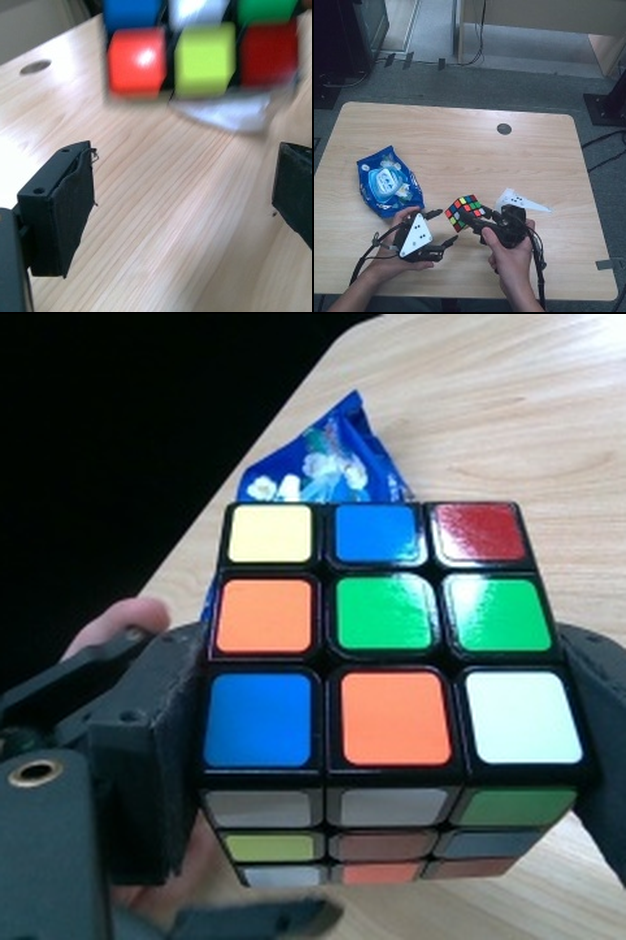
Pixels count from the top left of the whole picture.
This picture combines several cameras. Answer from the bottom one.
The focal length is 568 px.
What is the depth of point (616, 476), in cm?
26.5
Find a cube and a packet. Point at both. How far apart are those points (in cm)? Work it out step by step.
Cube: pixel (384, 693), depth: about 8.5 cm
Packet: pixel (327, 464), depth: about 37.8 cm
Gap in the image plane: about 12.0 cm
Depth gap = 37.8 - 8.5 = 29.3 cm
Straight-line distance = sqrt(gap in the image plane^2 + depth gap^2) = sqrt(12.0^2 + 29.3^2) = 31.7 cm
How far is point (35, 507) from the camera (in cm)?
75.9
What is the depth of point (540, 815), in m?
0.087
